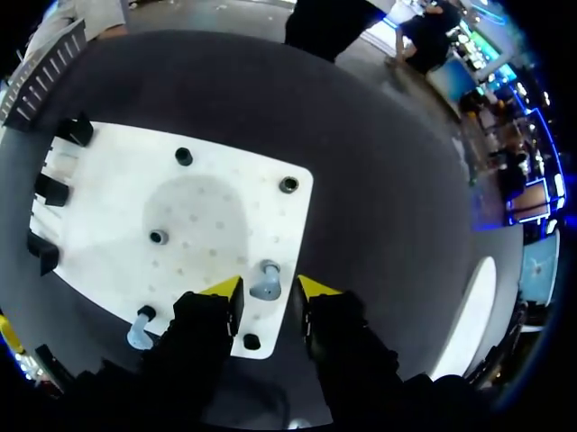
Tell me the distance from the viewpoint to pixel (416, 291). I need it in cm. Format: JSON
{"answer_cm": 16.2}
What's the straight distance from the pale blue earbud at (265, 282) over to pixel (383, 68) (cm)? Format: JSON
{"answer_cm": 208.9}
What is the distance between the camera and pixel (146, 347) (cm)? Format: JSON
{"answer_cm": 7.5}
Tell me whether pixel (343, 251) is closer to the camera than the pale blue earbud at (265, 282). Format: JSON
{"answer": false}
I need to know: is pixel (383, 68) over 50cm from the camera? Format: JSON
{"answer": true}
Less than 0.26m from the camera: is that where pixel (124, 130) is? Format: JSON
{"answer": true}
